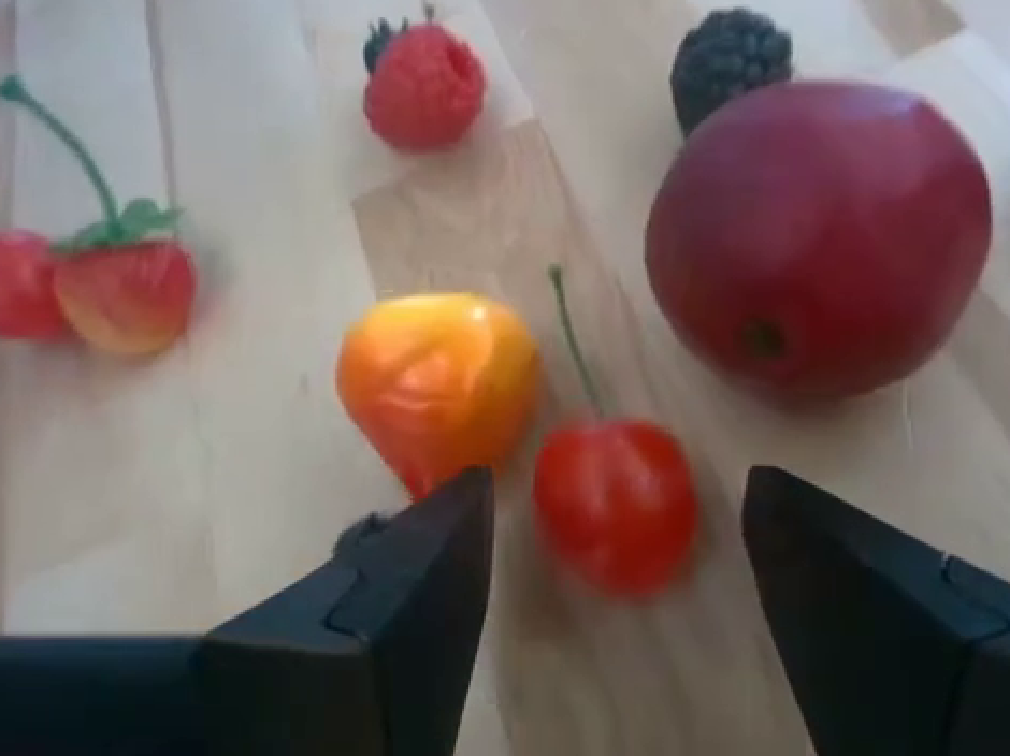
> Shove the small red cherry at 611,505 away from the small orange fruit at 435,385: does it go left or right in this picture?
right
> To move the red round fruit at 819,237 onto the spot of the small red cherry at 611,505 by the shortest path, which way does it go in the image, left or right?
left
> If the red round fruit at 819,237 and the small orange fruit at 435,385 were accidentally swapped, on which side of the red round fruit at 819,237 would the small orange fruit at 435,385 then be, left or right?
right
